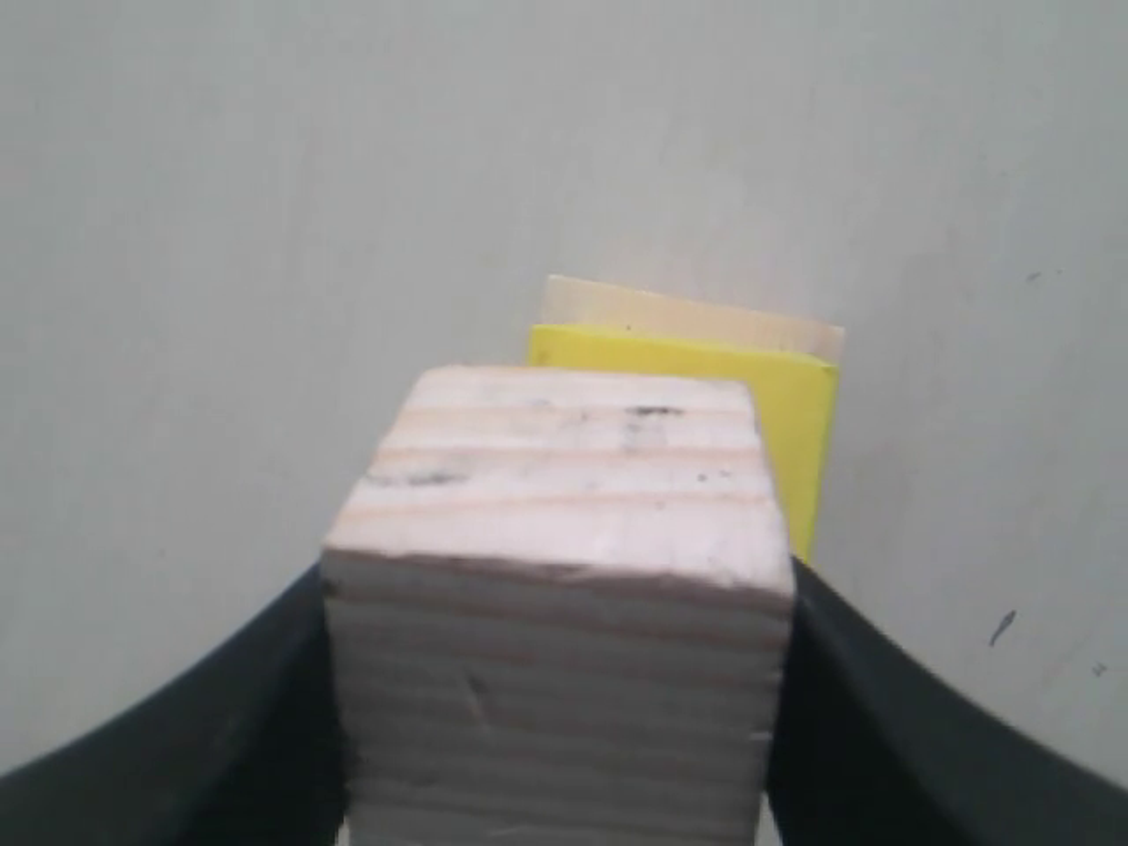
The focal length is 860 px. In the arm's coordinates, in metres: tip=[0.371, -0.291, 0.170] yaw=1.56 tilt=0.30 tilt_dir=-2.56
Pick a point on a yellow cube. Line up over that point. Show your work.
Yellow cube: pixel (785, 415)
Going straight down, the gripper lands at: (572, 615)
Error right in the image: about 0.032 m
Error up in the image: about 0.020 m
Image right, in the arm's axes = (cos(yaw), sin(yaw)) = (cos(1.56), sin(1.56)) = (0.011, 1.000)
Image up, in the arm's axes = (-sin(yaw), cos(yaw)) = (-1.000, 0.011)
Move = error right * image right + error up * image up = 0.032 * (0.011, 1.000) + 0.020 * (-1.000, 0.011) = (-0.020, 0.032) m
Goal = tip + move = (0.371, -0.291) + (-0.020, 0.032) = (0.351, -0.259) m
Distance to move = sqrt((-0.020)^2 + 0.032^2) = 0.038 m
Lined up before moving (within 0.02 m)? 0.038 >= 0.02, so no
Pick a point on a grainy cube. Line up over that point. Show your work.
Grainy cube: pixel (564, 601)
Going straight down, the gripper lands at: (572, 615)
Error right in the image: about 0.005 m
Error up in the image: about 0.015 m
Image right, in the arm's axes = (cos(yaw), sin(yaw)) = (cos(1.56), sin(1.56)) = (0.011, 1.000)
Image up, in the arm's axes = (-sin(yaw), cos(yaw)) = (-1.000, 0.011)
Move = error right * image right + error up * image up = 0.005 * (0.011, 1.000) + 0.015 * (-1.000, 0.011) = (-0.015, 0.005) m
Goal = tip + move = (0.371, -0.291) + (-0.015, 0.005) = (0.356, -0.286) m
Distance to move = sqrt((-0.015)^2 + 0.005^2) = 0.016 m
Lined up before moving (within 0.02 m)? 0.016 < 0.02, so yes
